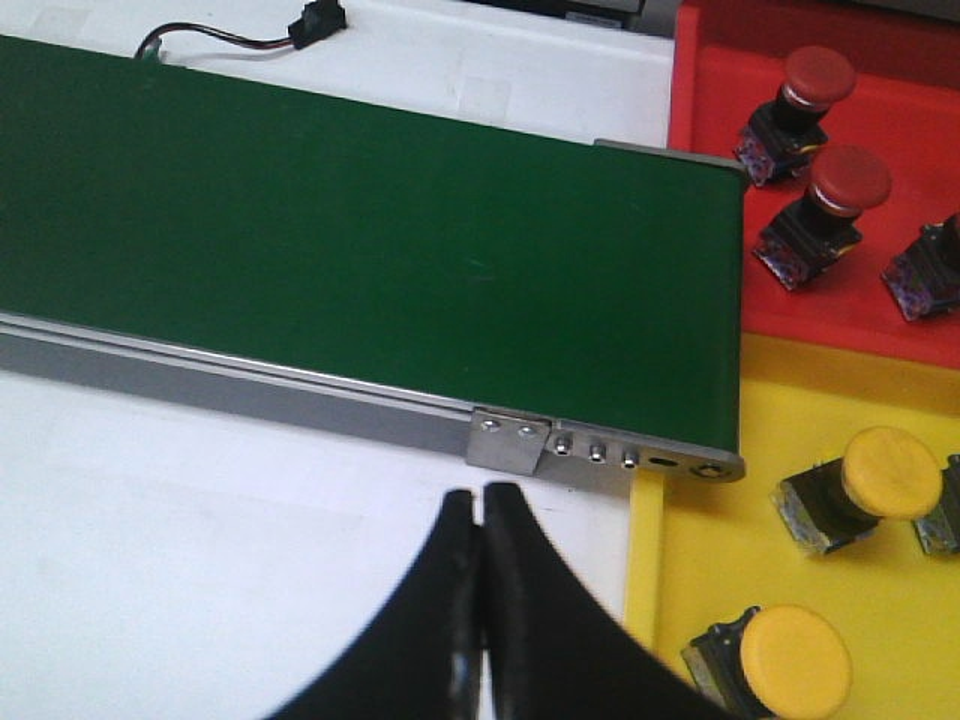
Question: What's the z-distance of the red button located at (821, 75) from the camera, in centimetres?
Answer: Approx. 38.8 centimetres

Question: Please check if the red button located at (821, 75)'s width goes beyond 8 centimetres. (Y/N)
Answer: N

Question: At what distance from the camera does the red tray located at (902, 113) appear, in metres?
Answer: Approx. 0.484 metres

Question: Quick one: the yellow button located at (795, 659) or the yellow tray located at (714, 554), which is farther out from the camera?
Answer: The yellow tray

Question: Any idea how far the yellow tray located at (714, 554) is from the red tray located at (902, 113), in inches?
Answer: Approx. 12.9 inches

